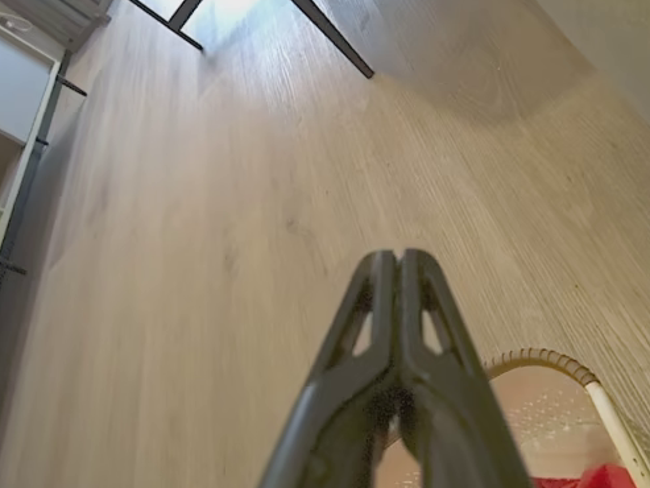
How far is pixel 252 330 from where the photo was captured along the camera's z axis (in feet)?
3.39

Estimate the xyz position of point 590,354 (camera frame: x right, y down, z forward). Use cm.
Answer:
(23.5, 9.8, 57.1)

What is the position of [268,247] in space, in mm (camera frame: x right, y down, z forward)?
(-92, 4, 1109)

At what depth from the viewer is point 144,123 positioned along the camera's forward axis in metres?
2.02

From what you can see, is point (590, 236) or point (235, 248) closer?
point (590, 236)

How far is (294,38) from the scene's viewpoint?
1419 millimetres

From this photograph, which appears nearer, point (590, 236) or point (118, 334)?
point (590, 236)

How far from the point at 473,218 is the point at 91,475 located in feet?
2.90

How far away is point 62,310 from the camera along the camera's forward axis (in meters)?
1.80

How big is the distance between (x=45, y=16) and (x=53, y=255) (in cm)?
203.0

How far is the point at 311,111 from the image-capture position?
3.929 ft

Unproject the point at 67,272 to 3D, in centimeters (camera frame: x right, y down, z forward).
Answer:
(-71.2, 7.3, 192.0)

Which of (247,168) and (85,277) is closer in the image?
(247,168)

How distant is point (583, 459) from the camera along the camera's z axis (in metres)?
0.46

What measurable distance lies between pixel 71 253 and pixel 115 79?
958 millimetres

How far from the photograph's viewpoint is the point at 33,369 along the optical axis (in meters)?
1.78

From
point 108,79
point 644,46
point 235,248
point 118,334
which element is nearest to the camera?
point 644,46

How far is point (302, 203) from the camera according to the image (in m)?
1.08

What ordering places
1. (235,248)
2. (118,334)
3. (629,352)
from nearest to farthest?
1. (629,352)
2. (235,248)
3. (118,334)

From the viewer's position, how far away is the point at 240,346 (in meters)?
1.04

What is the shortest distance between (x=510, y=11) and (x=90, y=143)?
194.3 cm

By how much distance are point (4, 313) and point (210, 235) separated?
1.26m

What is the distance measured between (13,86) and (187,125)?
3.939 feet
